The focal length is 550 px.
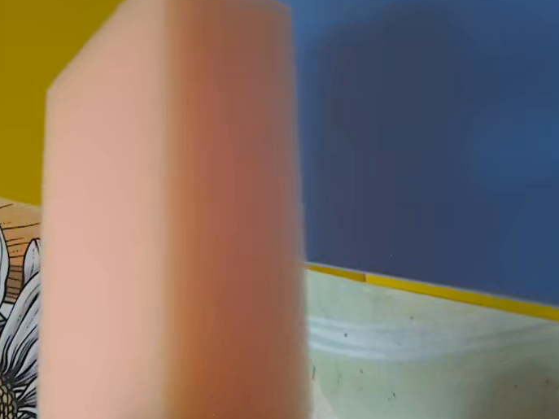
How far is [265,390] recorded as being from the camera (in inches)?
3.38

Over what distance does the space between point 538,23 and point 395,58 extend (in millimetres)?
38

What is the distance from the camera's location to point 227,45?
0.089 metres

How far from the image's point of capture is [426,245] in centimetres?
14.2

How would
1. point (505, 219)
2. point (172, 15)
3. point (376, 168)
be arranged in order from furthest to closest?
point (376, 168) > point (505, 219) > point (172, 15)

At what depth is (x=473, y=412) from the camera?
282 millimetres

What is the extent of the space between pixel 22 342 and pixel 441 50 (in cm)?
48.1

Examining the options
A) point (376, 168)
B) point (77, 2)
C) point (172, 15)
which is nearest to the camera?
point (172, 15)

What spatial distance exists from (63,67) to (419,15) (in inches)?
5.29

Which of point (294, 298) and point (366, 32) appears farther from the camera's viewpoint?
point (366, 32)

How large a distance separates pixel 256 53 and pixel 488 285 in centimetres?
7.5

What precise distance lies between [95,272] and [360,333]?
0.258 meters

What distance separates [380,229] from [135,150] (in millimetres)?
82

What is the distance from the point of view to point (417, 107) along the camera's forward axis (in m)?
0.150

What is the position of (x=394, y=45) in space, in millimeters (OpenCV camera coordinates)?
(31, -44, 160)

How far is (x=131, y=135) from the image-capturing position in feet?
0.296

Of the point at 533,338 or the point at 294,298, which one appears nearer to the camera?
the point at 294,298

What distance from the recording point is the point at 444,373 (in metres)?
0.296

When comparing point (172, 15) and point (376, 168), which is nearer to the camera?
point (172, 15)

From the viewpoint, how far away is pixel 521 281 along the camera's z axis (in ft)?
0.413

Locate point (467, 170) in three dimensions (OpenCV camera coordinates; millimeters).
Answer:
(43, -9, 138)

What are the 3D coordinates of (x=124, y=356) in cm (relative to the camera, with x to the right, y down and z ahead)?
(-2.5, 2.2, 8.7)

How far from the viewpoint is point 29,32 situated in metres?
0.196
